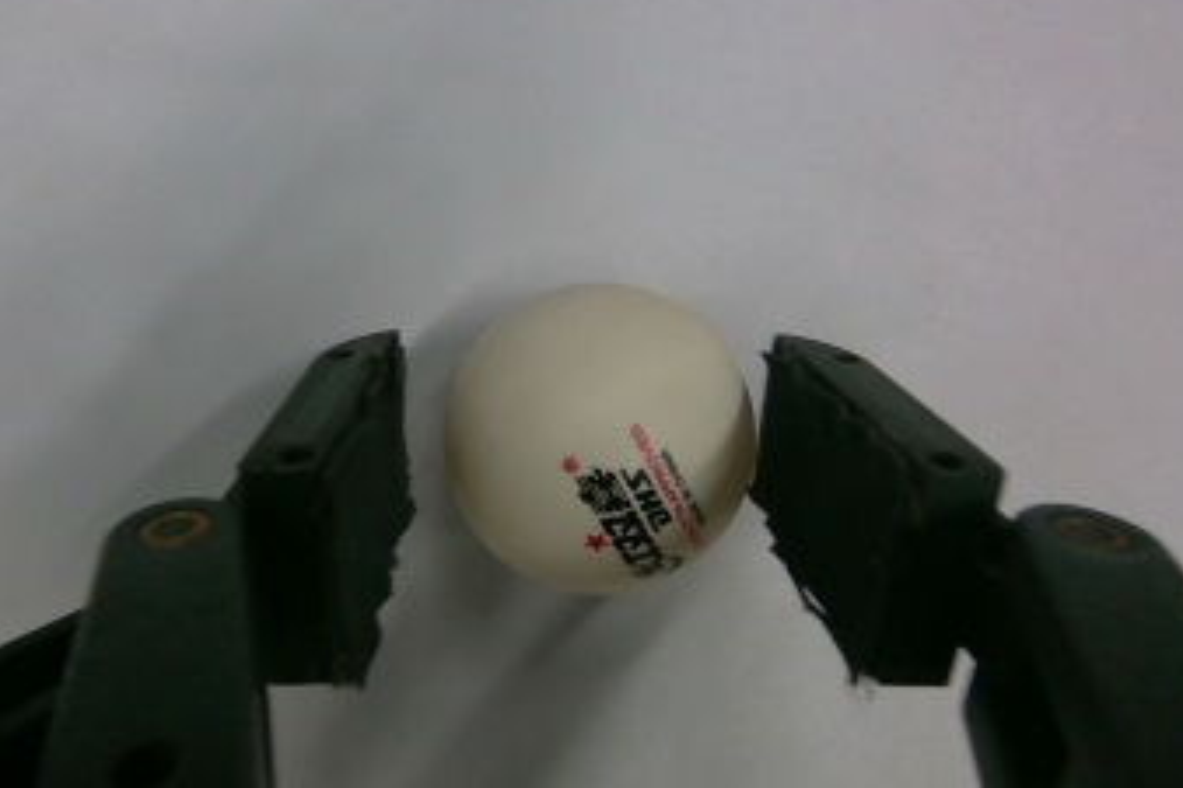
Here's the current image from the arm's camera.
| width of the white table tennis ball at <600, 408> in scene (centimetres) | 3.5 |
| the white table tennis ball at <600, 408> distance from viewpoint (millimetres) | 82 |
